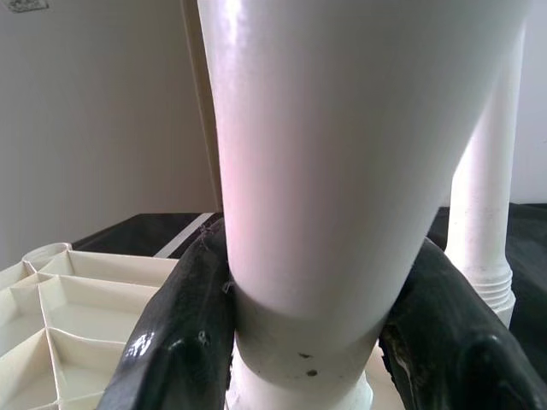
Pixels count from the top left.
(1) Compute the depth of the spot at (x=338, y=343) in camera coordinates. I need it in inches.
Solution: Roughly 2.5 inches.
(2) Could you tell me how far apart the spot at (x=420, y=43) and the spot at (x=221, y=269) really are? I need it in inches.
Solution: Roughly 2.0 inches.
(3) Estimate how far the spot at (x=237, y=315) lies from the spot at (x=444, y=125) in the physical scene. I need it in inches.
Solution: Roughly 2.0 inches.
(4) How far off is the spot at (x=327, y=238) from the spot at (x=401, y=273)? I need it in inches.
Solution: Roughly 0.7 inches.
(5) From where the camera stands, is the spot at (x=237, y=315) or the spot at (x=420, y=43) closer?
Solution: The spot at (x=420, y=43).
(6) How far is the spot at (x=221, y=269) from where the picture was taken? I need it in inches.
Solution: Roughly 2.6 inches.
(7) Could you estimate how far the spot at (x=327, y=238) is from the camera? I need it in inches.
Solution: Roughly 2.1 inches.
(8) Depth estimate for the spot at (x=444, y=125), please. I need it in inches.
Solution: Roughly 2.2 inches.
